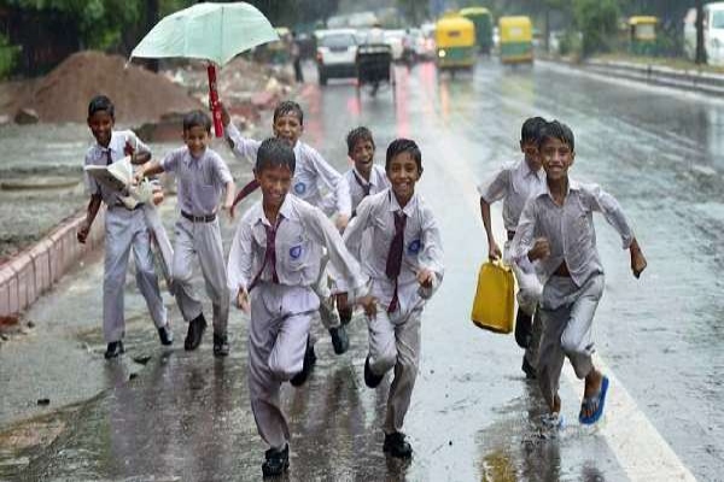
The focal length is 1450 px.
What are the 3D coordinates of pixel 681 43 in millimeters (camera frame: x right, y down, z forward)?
(10965, -6778, 49719)

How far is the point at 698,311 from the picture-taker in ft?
30.3

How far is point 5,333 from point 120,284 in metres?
1.14

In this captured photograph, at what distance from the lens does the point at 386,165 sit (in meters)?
6.71

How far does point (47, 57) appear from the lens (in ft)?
106

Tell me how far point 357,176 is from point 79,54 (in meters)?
20.2

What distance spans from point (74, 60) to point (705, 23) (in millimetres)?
20101

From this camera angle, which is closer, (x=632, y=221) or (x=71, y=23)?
(x=632, y=221)

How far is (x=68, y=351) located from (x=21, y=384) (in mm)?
852

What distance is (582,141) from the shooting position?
21.3 m

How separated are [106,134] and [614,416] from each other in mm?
3817

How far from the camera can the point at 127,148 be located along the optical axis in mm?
9086

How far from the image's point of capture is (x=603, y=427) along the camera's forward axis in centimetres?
678

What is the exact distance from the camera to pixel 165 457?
262 inches

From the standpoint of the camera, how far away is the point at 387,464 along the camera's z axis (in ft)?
20.9

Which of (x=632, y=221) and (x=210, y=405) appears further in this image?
(x=632, y=221)

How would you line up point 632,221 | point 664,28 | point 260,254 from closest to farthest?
point 260,254 < point 632,221 < point 664,28

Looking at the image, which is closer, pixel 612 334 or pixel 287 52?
pixel 612 334

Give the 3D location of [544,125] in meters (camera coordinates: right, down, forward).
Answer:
(0.88, -0.55, 6.96)

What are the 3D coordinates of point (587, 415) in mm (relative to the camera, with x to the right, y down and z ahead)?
(1047, 811, 6730)

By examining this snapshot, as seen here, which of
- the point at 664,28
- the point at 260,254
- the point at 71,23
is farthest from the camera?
the point at 664,28

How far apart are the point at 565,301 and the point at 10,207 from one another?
884cm

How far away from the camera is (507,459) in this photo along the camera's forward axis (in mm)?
6355
